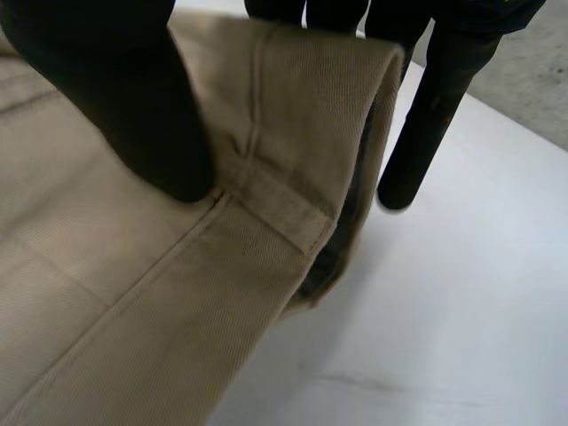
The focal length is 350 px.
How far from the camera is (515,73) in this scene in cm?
47.6

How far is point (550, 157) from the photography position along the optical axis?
429 millimetres

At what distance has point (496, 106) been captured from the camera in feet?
1.656

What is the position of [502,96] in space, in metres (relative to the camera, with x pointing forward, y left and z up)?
(0.495, -0.317, 0.163)

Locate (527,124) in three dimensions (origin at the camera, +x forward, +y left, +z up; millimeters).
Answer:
(488, -348, 121)

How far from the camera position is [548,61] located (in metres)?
0.449

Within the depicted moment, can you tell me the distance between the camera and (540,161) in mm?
413

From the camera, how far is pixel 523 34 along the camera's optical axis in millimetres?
455

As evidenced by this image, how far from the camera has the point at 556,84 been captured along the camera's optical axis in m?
0.452

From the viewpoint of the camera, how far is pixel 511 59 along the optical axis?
472 millimetres

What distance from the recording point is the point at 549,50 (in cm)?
44.3

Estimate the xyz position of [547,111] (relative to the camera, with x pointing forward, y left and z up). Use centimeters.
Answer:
(46.8, -36.0, 13.4)
